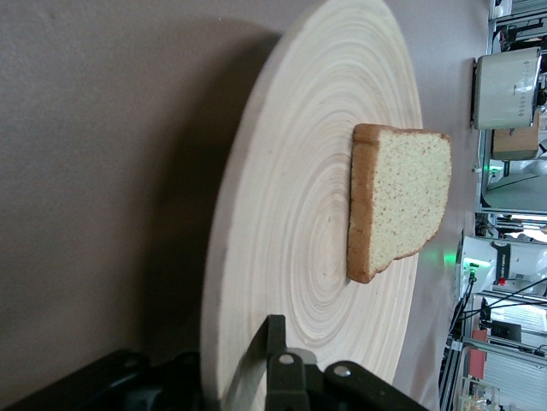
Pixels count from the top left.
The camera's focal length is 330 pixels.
> How much is the distance from the bread seen at column 398, row 196 to the plate seen at column 299, row 214 (centimetres)?
10.9 centimeters
> What is the depth value of the plate seen at column 299, row 214 (centimetres)?
18.5 centimeters
> How much distance separates the camera from the bread seen at column 398, row 196 (centimetres)?
25.6 centimeters
> Depth reading at point column 161, row 354 (centimetres)?
13.3 centimeters
> Which one's further back, point column 117, row 144 or point column 526, row 258?
Point column 526, row 258
> How far off is point column 117, row 144 from point column 187, row 252 (centimetres)?
5.2 centimeters
